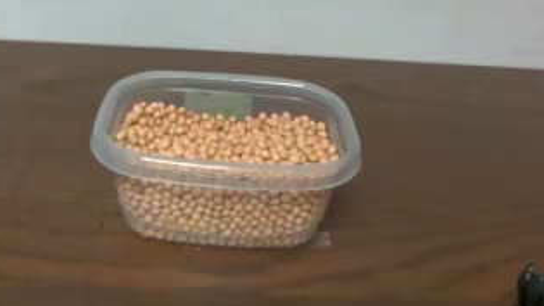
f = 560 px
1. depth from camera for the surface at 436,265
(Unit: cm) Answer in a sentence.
From the lens, the surface at 436,265 is about 35.8 cm away.
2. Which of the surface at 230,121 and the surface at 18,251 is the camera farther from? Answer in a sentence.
Between the surface at 230,121 and the surface at 18,251, the more distant from the lens is the surface at 230,121.
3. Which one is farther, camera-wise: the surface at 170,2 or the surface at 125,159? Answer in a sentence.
Comparing the surface at 125,159 and the surface at 170,2, the more distant object is the surface at 170,2.
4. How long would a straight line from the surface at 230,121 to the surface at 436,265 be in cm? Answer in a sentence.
Between the surface at 230,121 and the surface at 436,265, the distance is 15.9 cm.
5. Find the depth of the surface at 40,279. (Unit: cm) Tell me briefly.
The depth of the surface at 40,279 is 30.9 cm.
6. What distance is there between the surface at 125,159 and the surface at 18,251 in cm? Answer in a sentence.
Between the surface at 125,159 and the surface at 18,251, the distance is 9.5 cm.
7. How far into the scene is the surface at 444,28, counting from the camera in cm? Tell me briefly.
The depth at the surface at 444,28 is 62.7 cm.
